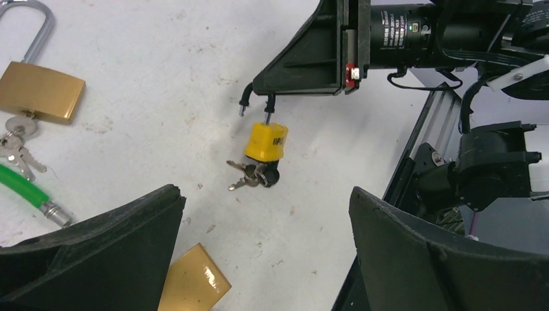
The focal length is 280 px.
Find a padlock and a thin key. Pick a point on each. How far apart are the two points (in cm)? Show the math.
Padlock: pixel (43, 92), depth ≈ 24.2 cm
Thin key: pixel (25, 155), depth ≈ 23.1 cm
Difference across the image ≈ 5.5 cm
Depth difference = 24.2 - 23.1 = 1.1 cm
Straight-line distance = sqrt(difference across the image^2 + depth difference^2) = sqrt(5.5^2 + 1.1^2) = 5.6 cm
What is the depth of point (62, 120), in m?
0.253
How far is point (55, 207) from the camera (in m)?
0.219
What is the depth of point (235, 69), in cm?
36.9
